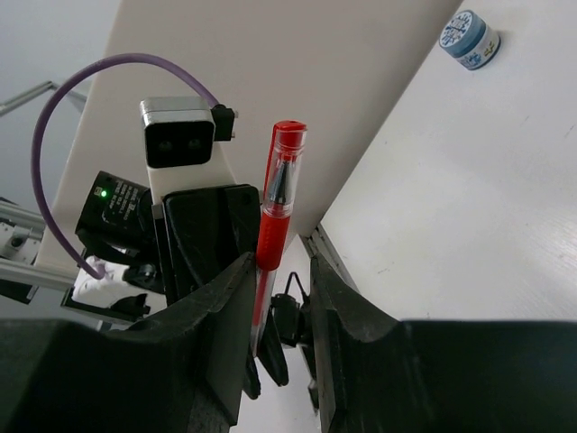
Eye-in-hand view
Input: Who's closer to the camera, the spot at pixel (x=205, y=356) or the spot at pixel (x=197, y=74)? Reply in plain English.
Output: Going with the spot at pixel (x=205, y=356).
Input: Who's closer to the camera, the spot at pixel (x=365, y=165) or the spot at pixel (x=98, y=89)? Reply in plain English.
Output: Going with the spot at pixel (x=98, y=89).
Input: Who's closer to the camera, the spot at pixel (x=550, y=185) or the spot at pixel (x=392, y=83)? Reply in plain English.
Output: Going with the spot at pixel (x=550, y=185).
Input: Please report the distance between the lens and the spot at pixel (x=410, y=126). Reply in plain English.
Output: 27.1 inches, roughly.
